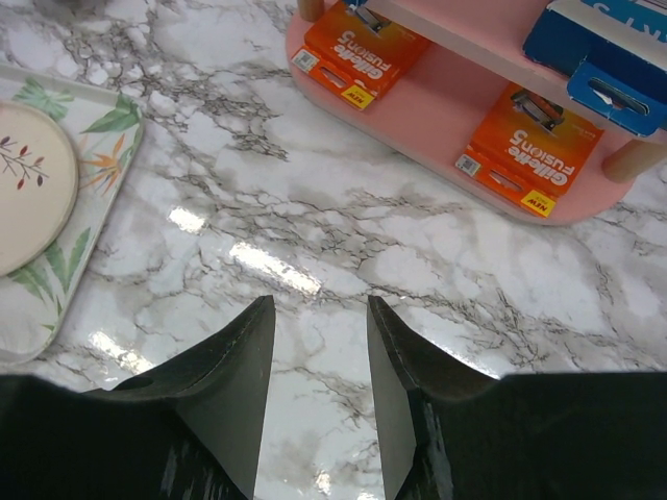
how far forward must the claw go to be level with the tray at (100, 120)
roughly 0.335 m

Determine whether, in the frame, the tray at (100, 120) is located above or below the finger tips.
above

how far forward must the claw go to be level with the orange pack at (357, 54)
roughly 0.337 m

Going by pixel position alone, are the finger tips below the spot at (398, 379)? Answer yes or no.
no

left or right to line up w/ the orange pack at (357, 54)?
right

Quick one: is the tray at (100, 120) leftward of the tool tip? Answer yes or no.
yes

